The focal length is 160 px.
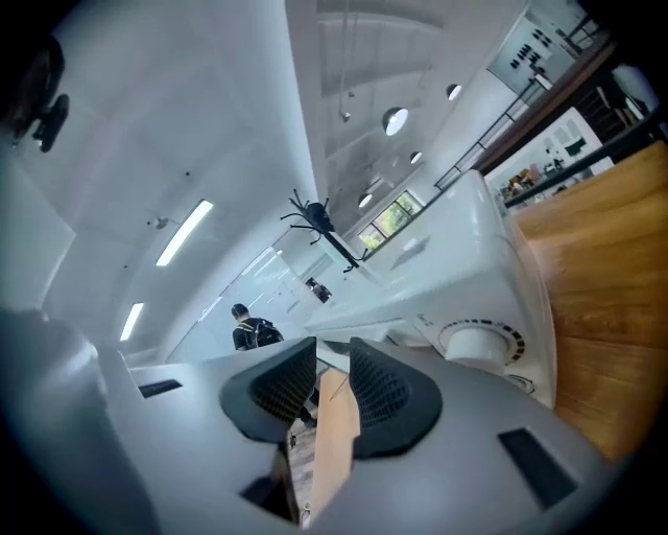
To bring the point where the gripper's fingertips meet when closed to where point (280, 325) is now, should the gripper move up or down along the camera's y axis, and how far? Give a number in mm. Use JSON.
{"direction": "down", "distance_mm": 1071}

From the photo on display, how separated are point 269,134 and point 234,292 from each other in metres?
2.757

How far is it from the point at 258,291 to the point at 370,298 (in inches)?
117.88

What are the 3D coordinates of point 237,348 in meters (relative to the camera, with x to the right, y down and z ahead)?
(-0.995, 0.866, 1.333)

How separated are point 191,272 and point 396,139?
692.5 centimetres

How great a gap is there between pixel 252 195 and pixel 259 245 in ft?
3.435

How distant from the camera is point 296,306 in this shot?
272.1cm

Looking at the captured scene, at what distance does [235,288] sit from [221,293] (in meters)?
0.324

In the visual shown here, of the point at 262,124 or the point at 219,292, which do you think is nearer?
the point at 262,124

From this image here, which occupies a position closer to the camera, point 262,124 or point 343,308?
point 343,308

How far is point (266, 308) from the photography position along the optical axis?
2679 mm

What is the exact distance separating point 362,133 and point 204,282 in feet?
17.460

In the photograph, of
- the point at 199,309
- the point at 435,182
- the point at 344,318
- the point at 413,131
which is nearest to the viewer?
the point at 344,318

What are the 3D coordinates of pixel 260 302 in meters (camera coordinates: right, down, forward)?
(-1.378, 0.719, 2.690)

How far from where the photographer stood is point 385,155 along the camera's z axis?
15.698ft

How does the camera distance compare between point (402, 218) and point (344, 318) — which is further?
point (402, 218)

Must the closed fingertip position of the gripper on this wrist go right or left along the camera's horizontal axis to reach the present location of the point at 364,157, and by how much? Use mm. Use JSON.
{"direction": "right", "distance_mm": 969}

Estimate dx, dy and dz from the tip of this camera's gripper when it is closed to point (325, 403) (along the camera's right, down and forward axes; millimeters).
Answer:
(-29, 452, 346)

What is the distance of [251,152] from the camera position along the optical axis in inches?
83.64

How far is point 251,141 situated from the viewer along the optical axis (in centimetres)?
197.4

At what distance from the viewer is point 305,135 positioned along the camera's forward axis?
1212 millimetres

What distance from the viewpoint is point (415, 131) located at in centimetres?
402.9

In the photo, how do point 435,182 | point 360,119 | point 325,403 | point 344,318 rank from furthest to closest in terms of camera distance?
point 435,182, point 360,119, point 325,403, point 344,318

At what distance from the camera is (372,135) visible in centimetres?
374.9

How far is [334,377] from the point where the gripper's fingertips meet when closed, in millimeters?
637

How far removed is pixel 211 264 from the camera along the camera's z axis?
273.0 cm

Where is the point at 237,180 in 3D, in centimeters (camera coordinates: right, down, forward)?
(-174.9, -149.2, 235.2)
